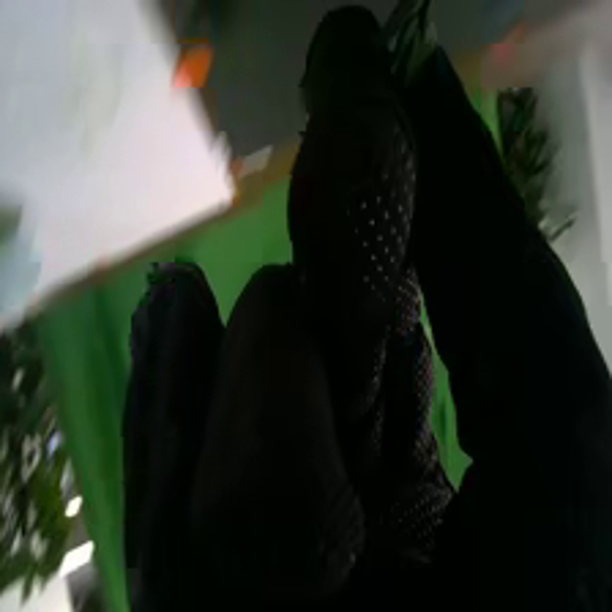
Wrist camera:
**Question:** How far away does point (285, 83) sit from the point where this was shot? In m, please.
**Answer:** Approximately 0.20 meters.

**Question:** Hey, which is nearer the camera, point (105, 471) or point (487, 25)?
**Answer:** Point (487, 25).

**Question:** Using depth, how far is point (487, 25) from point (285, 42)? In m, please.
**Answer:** Approximately 0.18 meters.

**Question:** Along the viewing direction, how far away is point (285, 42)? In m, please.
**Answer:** Approximately 0.17 meters.

